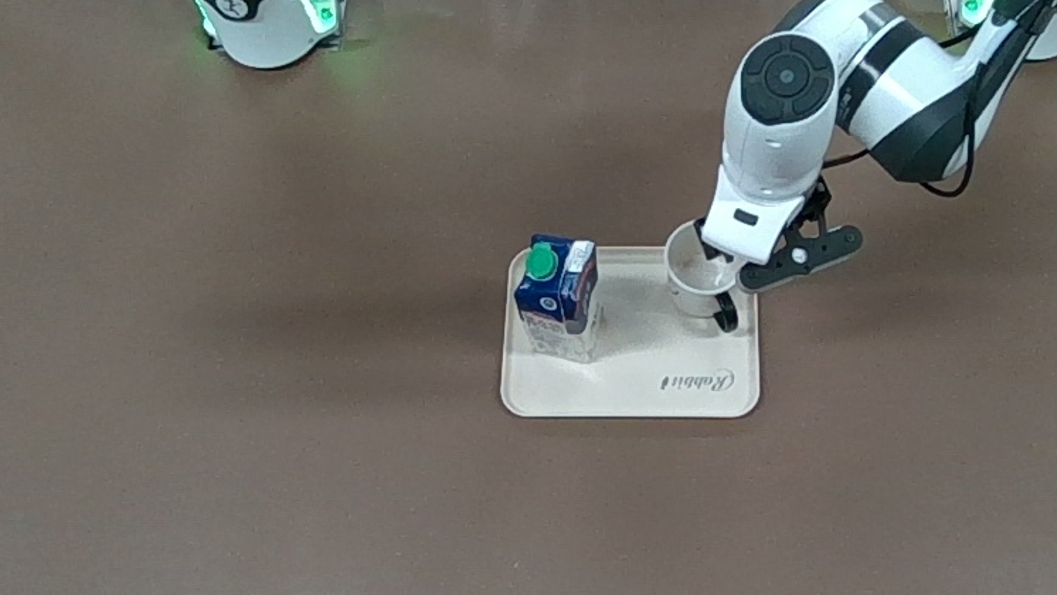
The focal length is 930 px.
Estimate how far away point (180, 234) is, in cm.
119.8
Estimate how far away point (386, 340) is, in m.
1.144
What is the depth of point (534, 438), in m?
1.096
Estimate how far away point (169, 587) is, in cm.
104.5
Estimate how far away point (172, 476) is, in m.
1.089
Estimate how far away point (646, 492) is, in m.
1.069
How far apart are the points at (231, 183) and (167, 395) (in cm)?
29.4
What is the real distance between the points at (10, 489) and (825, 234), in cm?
96.9
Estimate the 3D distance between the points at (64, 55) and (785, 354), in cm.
107.6
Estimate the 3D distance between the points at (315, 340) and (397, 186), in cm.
22.9
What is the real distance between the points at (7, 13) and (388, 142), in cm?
60.9
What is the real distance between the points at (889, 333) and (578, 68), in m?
0.544
